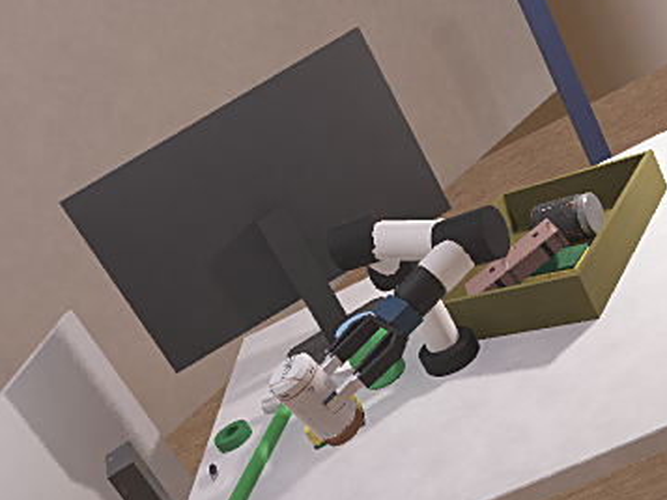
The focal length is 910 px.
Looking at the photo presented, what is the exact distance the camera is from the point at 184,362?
1.63m

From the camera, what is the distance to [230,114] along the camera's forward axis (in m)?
1.56

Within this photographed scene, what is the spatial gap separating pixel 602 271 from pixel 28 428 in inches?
41.41

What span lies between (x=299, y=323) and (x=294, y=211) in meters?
0.35

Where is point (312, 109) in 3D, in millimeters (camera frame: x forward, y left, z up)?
(1585, 35, 240)

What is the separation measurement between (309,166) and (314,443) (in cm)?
50.5

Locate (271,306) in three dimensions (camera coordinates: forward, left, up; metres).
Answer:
(1.641, 0.111, -0.103)

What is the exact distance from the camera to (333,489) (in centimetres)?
121.7

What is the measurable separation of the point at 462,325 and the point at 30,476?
0.81m

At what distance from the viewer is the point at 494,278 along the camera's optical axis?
1.41 m

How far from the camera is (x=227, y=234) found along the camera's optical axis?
160.0 cm

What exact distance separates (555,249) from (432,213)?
328mm

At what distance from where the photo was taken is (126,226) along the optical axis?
1.57 meters

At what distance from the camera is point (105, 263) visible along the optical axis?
157.2 cm

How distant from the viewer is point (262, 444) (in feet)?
4.59

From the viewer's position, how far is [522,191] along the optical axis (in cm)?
168.5

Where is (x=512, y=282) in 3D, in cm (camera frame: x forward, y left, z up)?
(139.6, -27.6, -5.0)
